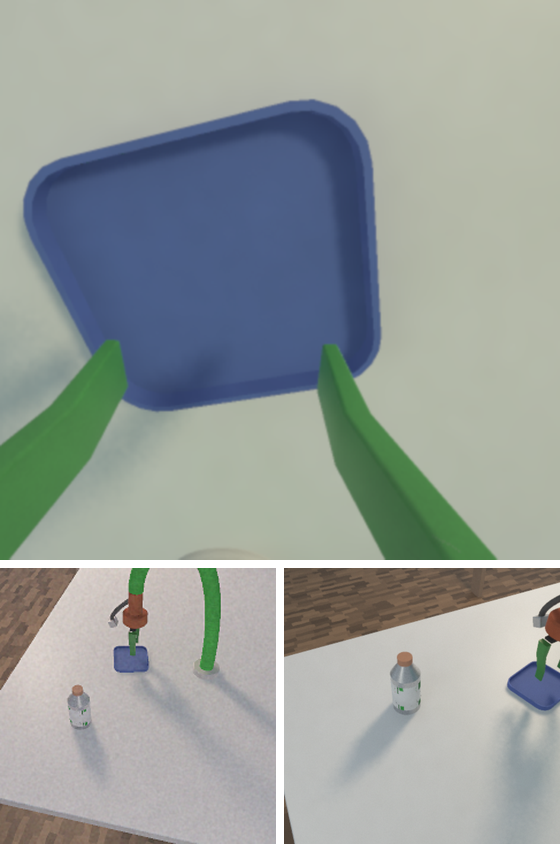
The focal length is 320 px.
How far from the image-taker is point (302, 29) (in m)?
0.102

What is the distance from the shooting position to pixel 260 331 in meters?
0.145

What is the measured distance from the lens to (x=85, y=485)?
0.188 m

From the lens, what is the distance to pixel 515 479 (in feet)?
0.678

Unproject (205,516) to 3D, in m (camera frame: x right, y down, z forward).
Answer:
(-0.051, 0.159, 0.208)

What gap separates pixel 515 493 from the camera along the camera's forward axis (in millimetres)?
213

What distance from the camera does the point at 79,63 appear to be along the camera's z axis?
0.099 metres

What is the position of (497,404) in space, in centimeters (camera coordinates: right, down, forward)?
(11.2, 6.5, 17.9)

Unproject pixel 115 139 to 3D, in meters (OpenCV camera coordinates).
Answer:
(-0.060, -0.051, 0.109)

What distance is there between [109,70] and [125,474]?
0.694 feet

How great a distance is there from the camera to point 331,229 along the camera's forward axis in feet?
0.418

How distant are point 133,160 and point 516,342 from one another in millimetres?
186

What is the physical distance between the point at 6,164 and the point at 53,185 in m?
0.019

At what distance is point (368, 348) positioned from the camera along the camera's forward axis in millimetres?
146

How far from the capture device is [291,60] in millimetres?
105
